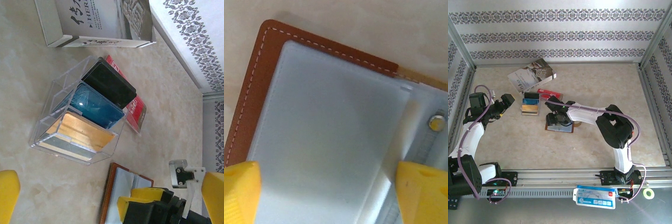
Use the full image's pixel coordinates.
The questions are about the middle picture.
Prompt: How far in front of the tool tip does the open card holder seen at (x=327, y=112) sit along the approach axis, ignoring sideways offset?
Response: The open card holder seen at (x=327, y=112): 1.0 centimetres.

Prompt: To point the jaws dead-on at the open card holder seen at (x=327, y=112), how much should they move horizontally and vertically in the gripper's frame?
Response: Translate 0.1 centimetres to the left and 2.3 centimetres up.

